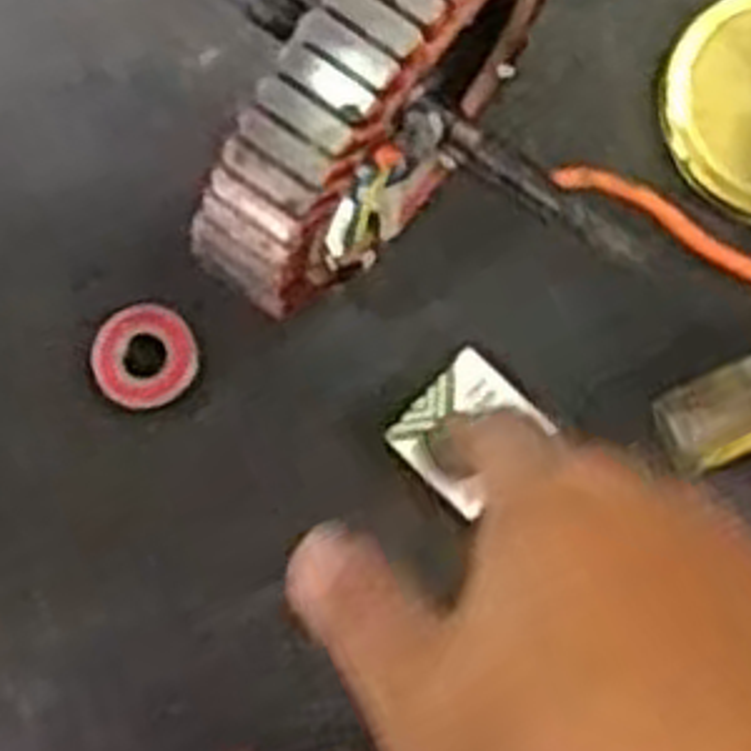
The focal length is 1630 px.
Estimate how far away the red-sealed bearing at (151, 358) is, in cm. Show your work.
Endpoints: (88, 358), (200, 358)
Physical span: about 5.1 cm
Apparent span = 200 - 88 = 112 px
Depth = focal length * physical span / apparent span = 1630 * 5.1 / 112 = 74.2 cm
